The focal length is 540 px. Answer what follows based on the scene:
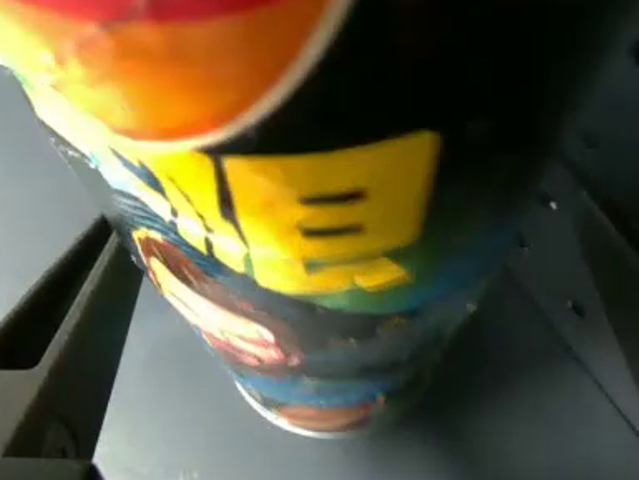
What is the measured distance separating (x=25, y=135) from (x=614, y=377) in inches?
9.61

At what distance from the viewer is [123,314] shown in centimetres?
10.4

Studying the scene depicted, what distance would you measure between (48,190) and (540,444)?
8.05 inches

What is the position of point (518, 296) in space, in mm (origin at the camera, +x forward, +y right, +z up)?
(193, 72, -20)

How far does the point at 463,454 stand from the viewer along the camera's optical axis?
0.174 metres

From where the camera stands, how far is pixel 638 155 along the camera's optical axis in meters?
0.108

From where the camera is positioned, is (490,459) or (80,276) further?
(490,459)

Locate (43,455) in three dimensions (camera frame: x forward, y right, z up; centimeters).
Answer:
(7.4, -3.7, -2.9)

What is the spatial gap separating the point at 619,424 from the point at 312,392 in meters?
0.118

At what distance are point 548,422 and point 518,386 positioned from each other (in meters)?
0.014

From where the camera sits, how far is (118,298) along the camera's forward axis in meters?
0.102

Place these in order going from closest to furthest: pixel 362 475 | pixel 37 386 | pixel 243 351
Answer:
pixel 37 386, pixel 243 351, pixel 362 475

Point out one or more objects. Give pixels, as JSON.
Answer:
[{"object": "can", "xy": [301, 225]}]

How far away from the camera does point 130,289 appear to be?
0.354 feet

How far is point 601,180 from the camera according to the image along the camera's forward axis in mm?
120

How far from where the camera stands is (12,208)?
0.714 ft

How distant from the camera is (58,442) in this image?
0.079 meters

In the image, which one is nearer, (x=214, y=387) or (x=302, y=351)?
(x=302, y=351)
